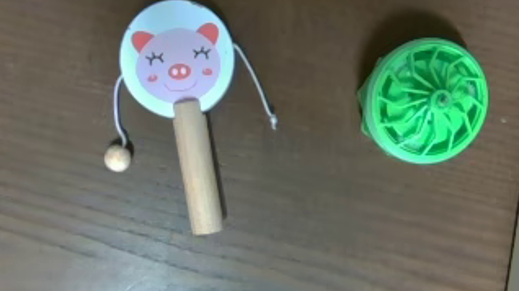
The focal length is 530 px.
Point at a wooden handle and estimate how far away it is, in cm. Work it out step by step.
Position in the image: (191, 120)
Endpoints: (186, 100), (208, 232)
Span in pixels = sqrt((208 - 186)^2 + (232 - 100)^2) = 134 px
Real span ≈ 5.9 cm
Distance = focal length * real span / span in pixels = 530 * 5.9 / 134 = 23.3 cm
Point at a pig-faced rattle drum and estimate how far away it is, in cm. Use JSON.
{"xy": [177, 46], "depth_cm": 22.8}
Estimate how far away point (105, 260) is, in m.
0.255
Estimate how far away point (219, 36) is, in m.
0.228
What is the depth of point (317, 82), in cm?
24.3
